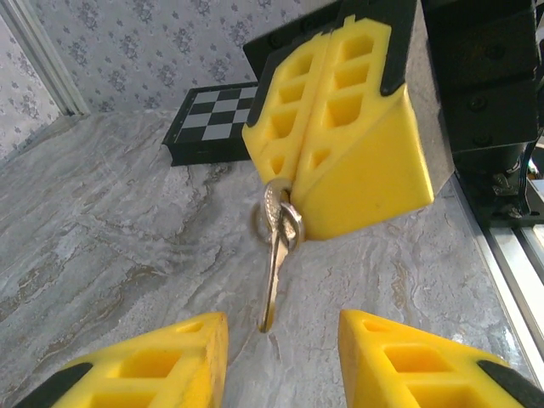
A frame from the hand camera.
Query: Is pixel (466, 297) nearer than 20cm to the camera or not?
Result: No.
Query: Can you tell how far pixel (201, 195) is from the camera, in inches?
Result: About 17.6in.
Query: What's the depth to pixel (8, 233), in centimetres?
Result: About 44.2cm.
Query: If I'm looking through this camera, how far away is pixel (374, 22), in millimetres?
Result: About 94mm.
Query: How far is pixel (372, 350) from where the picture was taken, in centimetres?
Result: About 6.7cm.
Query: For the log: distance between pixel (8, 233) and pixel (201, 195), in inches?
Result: About 10.4in.
